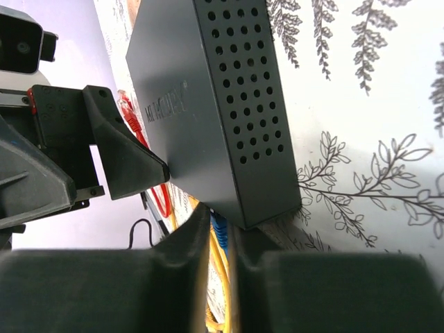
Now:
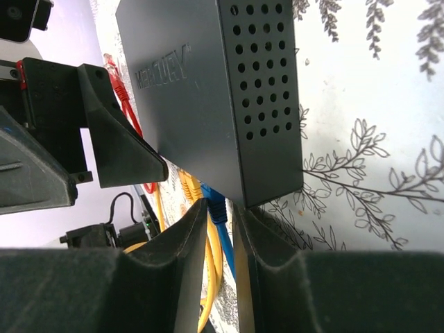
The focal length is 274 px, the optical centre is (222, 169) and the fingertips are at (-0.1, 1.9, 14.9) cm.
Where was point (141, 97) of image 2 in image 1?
[150, 128]
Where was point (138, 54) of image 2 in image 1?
[146, 91]
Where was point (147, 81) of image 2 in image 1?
[155, 115]
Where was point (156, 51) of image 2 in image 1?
[160, 88]
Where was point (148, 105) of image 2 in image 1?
[155, 133]
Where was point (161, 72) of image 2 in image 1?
[166, 106]
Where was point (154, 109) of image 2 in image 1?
[160, 137]
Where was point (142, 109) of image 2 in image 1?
[151, 137]
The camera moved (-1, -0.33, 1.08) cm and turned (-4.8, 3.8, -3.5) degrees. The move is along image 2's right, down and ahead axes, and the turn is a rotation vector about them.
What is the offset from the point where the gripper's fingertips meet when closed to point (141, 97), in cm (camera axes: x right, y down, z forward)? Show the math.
In image 1: (150, 128)
Lens distortion: small
With the camera's turn undone = (150, 128) rotated by (4.8, -3.8, 3.5) degrees = (132, 98)
Disparity in x = 132 - 141 = -9 px, too small to triangulate
Estimated depth: about 18.7 cm
Right of the camera = (x - centre x) * depth / focal length = (141 - 222) * 18.7 / 274 = -5.5 cm
Down from the camera = (y - centre y) * depth / focal length = (97 - 169) * 18.7 / 274 = -4.9 cm
From the fingertips = (right, down, depth) - fingertips = (-5.5, -4.9, 18.7) - (-0.1, 1.9, 14.9) = (-5.4, -6.8, 3.8) cm
Would closing now pinch that exact spot? no
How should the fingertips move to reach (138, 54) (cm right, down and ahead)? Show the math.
In image 1: (146, 91)
Lens distortion: small
With the camera's turn undone = (146, 91) rotated by (4.8, -3.8, 3.5) degrees = (129, 58)
Disparity in x = 129 - 138 = -9 px, too small to triangulate
Estimated depth: about 16.2 cm
Right of the camera = (x - centre x) * depth / focal length = (138 - 222) * 16.2 / 274 = -5.0 cm
Down from the camera = (y - centre y) * depth / focal length = (54 - 169) * 16.2 / 274 = -6.8 cm
From the fingertips = (right, down, depth) - fingertips = (-5.0, -6.8, 16.2) - (-0.1, 1.9, 14.9) = (-4.9, -8.7, 1.3) cm
Would closing now pinch that exact spot? no
